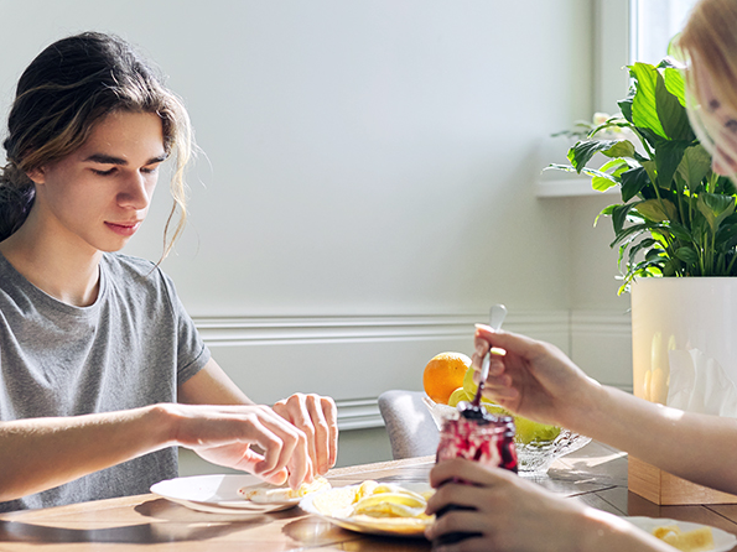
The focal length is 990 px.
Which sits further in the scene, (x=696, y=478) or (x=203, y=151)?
(x=203, y=151)

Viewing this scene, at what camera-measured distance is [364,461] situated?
2.60 m

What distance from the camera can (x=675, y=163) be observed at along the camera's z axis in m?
1.28

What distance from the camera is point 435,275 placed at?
2.79 metres

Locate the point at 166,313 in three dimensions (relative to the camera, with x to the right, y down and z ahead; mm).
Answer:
(-352, 67, 1777)

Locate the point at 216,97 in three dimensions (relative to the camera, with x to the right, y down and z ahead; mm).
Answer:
(-343, -406, 2302)

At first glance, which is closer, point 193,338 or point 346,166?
point 193,338

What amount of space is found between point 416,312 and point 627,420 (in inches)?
63.5

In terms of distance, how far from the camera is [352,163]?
8.51 feet

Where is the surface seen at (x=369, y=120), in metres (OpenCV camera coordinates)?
(0.00, -0.41, 2.63)

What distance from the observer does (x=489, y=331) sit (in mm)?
1113

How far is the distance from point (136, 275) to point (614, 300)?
5.59ft

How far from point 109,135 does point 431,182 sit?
1376 mm

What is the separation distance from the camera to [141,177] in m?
1.55

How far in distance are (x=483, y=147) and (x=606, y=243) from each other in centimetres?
49

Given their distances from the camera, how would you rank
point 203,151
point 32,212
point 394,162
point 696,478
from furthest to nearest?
point 394,162 → point 203,151 → point 32,212 → point 696,478

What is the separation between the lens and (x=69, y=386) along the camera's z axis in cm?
156

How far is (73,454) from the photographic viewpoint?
1.16 metres

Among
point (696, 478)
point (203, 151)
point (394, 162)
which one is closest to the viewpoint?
point (696, 478)

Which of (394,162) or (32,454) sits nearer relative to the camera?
(32,454)

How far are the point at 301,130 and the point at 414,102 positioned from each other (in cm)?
40

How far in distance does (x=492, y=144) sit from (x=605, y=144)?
4.80ft

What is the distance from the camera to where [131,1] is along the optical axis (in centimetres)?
216
